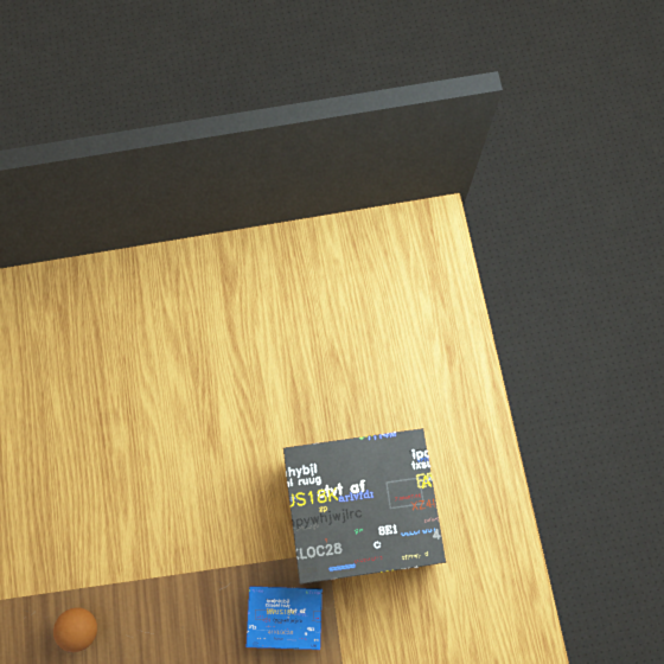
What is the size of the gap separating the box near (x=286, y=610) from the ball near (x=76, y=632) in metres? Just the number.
0.153
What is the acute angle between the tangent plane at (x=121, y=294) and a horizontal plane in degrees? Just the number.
0
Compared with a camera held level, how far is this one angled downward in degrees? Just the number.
74
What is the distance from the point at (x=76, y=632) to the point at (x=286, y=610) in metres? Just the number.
0.208
